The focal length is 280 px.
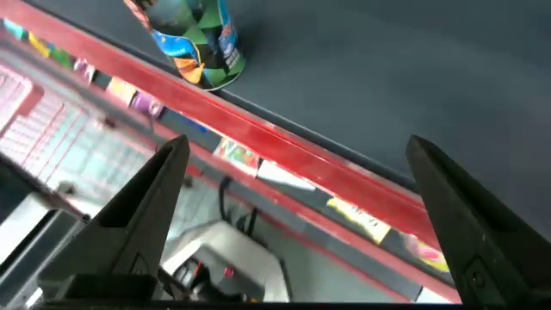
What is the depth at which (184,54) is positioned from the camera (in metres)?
0.215

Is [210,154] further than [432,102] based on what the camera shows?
Yes

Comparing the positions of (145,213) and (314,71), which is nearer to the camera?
(145,213)

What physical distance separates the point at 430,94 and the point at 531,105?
0.067 metres

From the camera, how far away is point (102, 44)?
0.312 meters

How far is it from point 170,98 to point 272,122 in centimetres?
11.3

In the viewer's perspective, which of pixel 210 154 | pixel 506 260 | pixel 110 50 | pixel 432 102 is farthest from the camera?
pixel 210 154

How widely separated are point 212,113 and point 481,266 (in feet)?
0.746

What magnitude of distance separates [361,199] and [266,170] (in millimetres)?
454

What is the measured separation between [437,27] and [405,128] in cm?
10.2

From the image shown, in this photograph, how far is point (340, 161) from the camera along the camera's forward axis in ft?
0.714

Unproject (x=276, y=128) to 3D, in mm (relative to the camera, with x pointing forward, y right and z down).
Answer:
(239, 0, -24)

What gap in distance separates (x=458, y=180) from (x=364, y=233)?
52.5cm

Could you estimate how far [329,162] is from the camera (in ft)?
0.726

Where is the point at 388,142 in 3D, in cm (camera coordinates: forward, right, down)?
(21.3, 8.4, -1.1)

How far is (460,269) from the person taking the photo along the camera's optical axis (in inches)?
3.53

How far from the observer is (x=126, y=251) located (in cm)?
7.6

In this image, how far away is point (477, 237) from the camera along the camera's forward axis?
81mm

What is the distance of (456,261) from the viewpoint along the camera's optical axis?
0.092m

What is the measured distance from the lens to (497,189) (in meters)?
0.190

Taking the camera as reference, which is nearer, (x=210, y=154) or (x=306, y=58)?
(x=306, y=58)

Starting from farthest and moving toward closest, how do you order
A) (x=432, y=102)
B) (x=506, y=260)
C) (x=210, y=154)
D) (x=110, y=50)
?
(x=210, y=154) → (x=110, y=50) → (x=432, y=102) → (x=506, y=260)

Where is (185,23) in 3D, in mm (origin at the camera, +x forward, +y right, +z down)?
(191, -62, -91)
